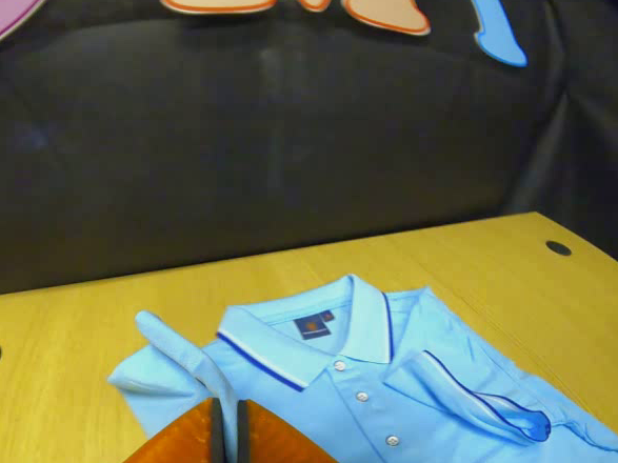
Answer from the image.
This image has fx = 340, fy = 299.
The depth of the point at 327,441 is 7 inches.
Seen from the camera, of the point at 465,125 and the point at 240,24 the further one is the point at 465,125.
As the crow flies, the point at 122,411 to the point at 501,293 is 16 inches.
Measured point to point, the point at 240,24 and the point at 327,441 are 17 inches apart.
Between the point at 65,133 and the point at 465,125, the distance is 21 inches.
